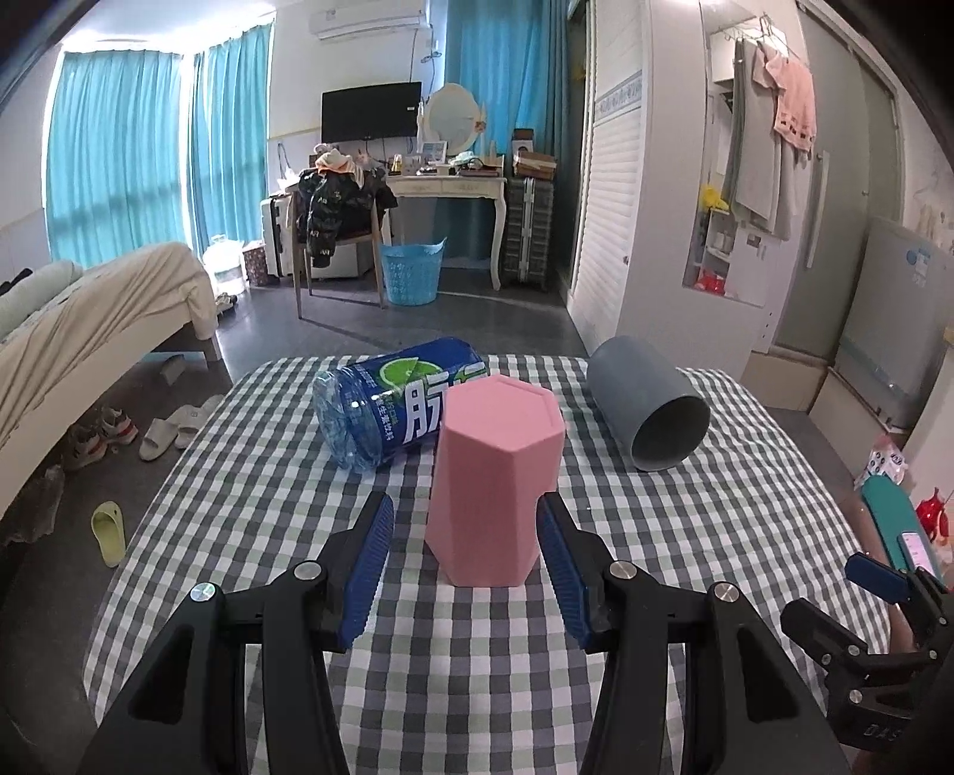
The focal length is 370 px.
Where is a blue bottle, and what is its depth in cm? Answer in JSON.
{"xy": [375, 407], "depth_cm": 21.0}
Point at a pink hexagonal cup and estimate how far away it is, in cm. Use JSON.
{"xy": [501, 426], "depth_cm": 13.9}
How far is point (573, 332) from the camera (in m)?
1.75
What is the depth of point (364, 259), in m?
2.32
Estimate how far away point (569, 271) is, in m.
1.95
